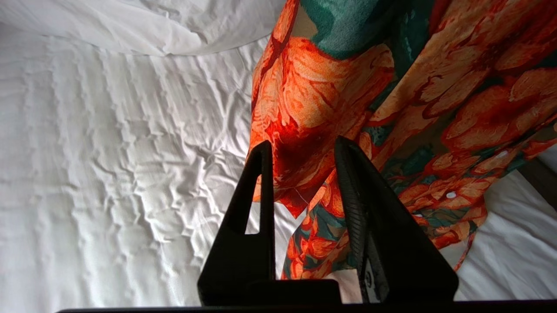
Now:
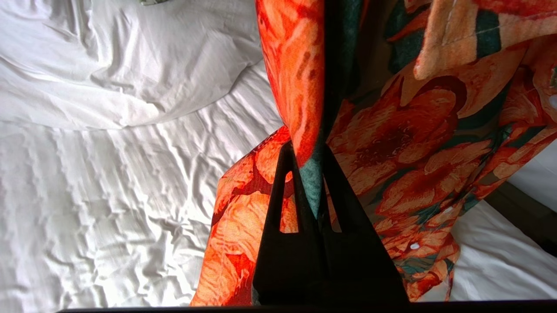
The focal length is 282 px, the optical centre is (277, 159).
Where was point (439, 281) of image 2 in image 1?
[458, 240]
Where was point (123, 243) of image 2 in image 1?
[160, 162]
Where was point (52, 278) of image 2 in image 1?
[98, 182]
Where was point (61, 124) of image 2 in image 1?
[107, 45]
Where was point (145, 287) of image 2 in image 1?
[178, 202]
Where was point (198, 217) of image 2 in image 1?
[230, 149]
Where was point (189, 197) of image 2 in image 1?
[224, 129]
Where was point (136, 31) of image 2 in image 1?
out of view
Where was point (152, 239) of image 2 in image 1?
[186, 162]
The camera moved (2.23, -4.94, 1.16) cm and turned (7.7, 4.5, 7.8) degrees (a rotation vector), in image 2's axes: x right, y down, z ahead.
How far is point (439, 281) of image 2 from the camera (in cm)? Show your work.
Same point in image 1: (458, 240)
Lens distortion: small
Without the rotation = (458, 240) rotated by (-7.7, -4.5, -7.8) degrees = (447, 253)
Parallax in y = 253 - 281 = -28 px
Pixels from centre = 253 - 159 = 94 px
Depth = (focal length * move down - pixels from centre * move ahead) / parallax = (282 * (-4.94) - 94 * 1.16) / (-28) = (-1393.08 - 109.04) / (-28) = -1502.12 / (-28) = 53.6 cm
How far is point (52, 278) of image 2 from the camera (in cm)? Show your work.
Same point in image 1: (98, 182)
Lens distortion: small
Without the rotation = (98, 182) rotated by (-7.7, -4.5, -7.8) degrees = (68, 251)
Parallax in y = 251 - 278 = -27 px
Pixels from centre = 251 - 159 = 92 px
Depth = (focal length * move down - pixels from centre * move ahead) / parallax = (282 * (-4.94) - 92 * 1.16) / (-27) = (-1393.08 - 106.72) / (-27) = -1499.8 / (-27) = 55.5 cm
